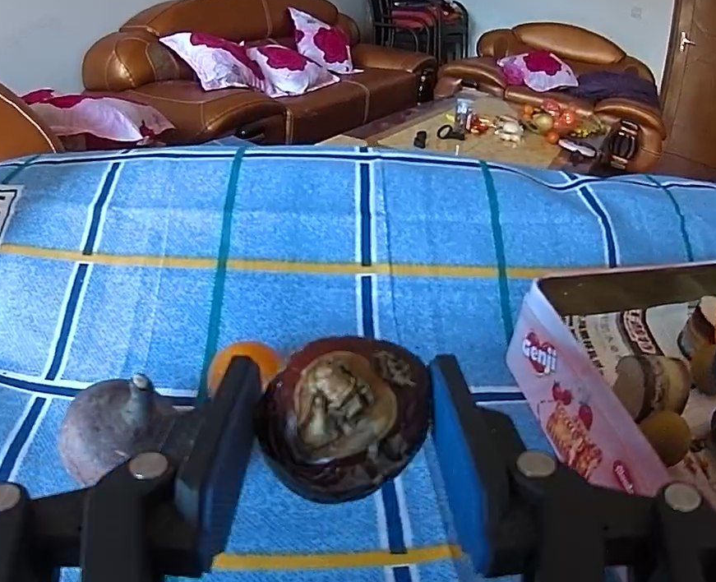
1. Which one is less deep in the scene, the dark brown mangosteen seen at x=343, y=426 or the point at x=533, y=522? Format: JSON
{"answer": "point at x=533, y=522"}
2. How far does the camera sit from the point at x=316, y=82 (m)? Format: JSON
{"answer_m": 2.361}
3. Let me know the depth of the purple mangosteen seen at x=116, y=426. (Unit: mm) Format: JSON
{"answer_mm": 146}
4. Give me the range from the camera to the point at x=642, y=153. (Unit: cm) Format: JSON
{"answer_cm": 266.5}
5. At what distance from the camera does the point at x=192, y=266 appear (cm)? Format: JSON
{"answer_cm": 25.7}
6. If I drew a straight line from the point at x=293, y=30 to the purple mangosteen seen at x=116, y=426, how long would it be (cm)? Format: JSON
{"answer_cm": 300.2}
